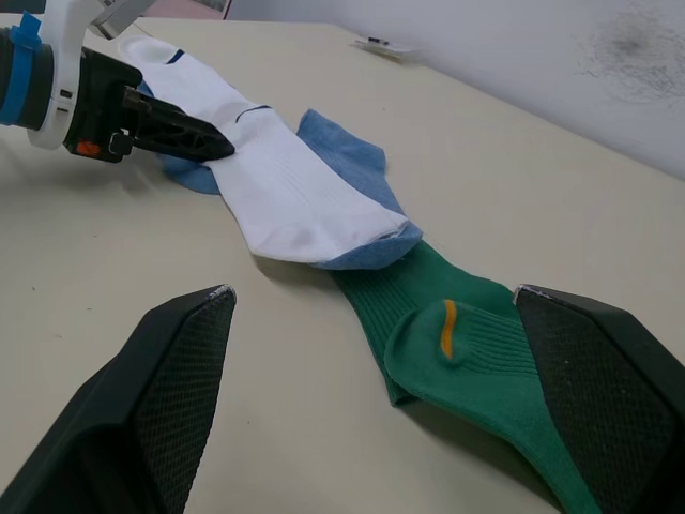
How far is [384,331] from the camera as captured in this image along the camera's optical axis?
0.680ft

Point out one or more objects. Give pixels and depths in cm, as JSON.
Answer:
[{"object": "green socks", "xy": [472, 343], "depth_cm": 19.9}]

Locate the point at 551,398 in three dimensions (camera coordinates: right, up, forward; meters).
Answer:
(0.044, -0.030, 0.087)

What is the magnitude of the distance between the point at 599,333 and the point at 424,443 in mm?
121

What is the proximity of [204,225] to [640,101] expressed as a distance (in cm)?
60.4

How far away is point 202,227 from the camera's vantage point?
247 mm

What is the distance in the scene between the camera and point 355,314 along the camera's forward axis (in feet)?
0.744

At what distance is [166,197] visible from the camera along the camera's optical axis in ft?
0.858

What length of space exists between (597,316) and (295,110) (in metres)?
0.392

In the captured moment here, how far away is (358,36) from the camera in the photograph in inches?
29.72

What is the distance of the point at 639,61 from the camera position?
1.890 ft

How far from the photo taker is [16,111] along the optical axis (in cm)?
22.4

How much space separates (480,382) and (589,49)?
2.083 ft

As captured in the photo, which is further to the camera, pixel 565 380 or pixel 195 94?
pixel 195 94

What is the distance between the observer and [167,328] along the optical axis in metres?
0.070

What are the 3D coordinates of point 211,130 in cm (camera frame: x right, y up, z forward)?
(-9.3, 8.9, 29.6)

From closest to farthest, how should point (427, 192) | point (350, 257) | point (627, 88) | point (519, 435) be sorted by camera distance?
point (519, 435) → point (350, 257) → point (427, 192) → point (627, 88)

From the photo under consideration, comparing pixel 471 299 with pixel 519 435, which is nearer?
pixel 519 435
